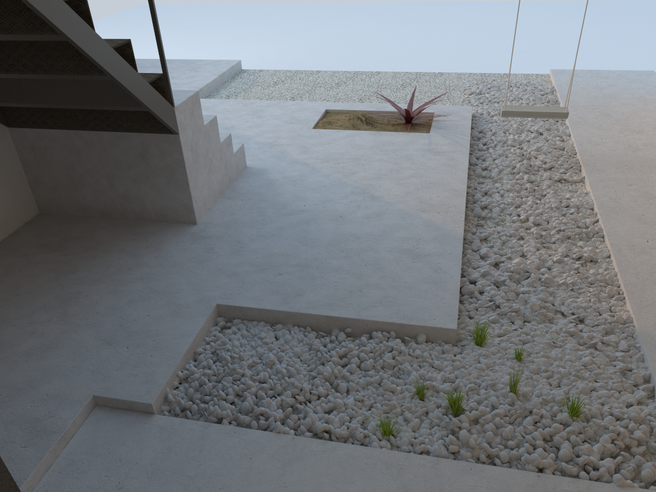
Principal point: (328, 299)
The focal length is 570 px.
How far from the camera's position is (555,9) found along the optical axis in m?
13.1

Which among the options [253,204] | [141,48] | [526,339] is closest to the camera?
[526,339]

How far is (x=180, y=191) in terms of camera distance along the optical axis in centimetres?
345

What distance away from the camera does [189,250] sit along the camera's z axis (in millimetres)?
3316

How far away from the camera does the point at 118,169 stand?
3464mm

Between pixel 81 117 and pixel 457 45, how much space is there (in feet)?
29.7

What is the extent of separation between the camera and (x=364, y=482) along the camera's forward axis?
6.68 ft

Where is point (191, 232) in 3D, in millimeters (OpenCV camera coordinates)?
(-841, -415, 3493)

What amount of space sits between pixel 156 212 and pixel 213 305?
1.06 metres

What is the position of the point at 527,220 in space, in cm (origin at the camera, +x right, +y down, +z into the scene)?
(130, -52, 368)

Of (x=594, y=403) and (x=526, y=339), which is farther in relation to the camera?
(x=526, y=339)

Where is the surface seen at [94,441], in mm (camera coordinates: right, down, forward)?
(-926, 562, 2244)

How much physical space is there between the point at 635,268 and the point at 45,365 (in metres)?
3.03

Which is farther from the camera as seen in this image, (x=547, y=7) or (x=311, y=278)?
(x=547, y=7)

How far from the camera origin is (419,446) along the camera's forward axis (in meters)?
2.19

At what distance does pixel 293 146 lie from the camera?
15.1 ft

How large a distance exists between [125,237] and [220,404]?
5.20ft

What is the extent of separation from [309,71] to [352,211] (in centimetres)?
405

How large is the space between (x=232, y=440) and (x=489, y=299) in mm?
1482

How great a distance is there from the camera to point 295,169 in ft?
13.9

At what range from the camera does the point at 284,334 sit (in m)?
2.77

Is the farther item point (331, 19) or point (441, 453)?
point (331, 19)

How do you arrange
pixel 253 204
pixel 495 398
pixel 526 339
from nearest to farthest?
pixel 495 398 → pixel 526 339 → pixel 253 204
